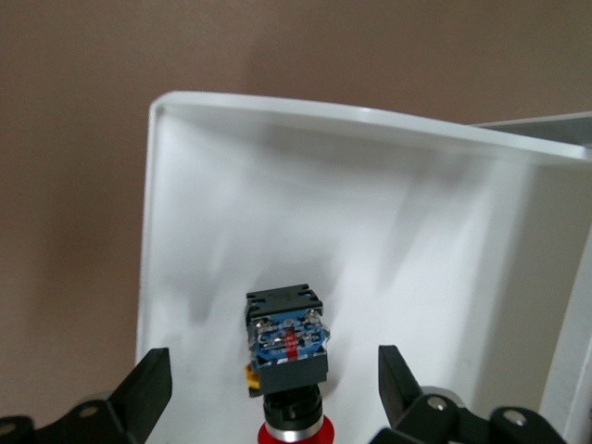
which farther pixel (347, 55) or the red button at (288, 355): Pixel (347, 55)
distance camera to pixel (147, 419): 0.126 m
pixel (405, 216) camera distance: 0.205 m
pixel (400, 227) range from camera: 0.207 m
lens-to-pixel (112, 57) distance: 0.271 m
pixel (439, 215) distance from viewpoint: 0.207 m
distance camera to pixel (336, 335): 0.217 m
